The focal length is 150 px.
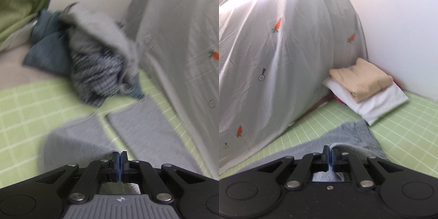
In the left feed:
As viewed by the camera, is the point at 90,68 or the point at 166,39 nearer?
the point at 90,68

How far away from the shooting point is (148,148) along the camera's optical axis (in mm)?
391

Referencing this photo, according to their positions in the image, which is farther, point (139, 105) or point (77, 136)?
point (139, 105)

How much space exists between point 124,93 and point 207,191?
1.441 ft

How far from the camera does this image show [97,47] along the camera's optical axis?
13.42 inches

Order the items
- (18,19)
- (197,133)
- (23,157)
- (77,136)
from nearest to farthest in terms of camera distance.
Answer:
(23,157) < (77,136) < (18,19) < (197,133)

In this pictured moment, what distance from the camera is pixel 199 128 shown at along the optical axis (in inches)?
20.41

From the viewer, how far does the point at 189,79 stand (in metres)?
0.513

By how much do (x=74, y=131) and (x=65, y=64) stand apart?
181 millimetres

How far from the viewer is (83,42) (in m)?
0.327

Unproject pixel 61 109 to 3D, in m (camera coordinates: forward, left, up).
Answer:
(0.335, 0.114, 0.002)

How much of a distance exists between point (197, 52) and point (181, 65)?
90 mm

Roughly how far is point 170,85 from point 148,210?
61.5 centimetres

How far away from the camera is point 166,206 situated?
47 mm

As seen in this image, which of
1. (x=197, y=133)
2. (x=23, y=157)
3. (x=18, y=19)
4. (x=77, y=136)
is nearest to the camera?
(x=23, y=157)

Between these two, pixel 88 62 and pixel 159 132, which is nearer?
pixel 88 62

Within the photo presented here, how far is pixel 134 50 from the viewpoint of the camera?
0.456 metres

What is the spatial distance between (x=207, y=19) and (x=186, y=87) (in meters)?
0.303

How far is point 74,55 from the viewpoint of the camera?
34.2cm

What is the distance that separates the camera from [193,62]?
478 millimetres

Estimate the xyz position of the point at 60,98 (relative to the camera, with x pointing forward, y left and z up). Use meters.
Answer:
(0.350, 0.124, 0.027)

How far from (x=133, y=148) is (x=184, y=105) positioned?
13.29 inches

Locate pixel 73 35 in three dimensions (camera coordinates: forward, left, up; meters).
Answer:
(0.327, 0.096, 0.188)
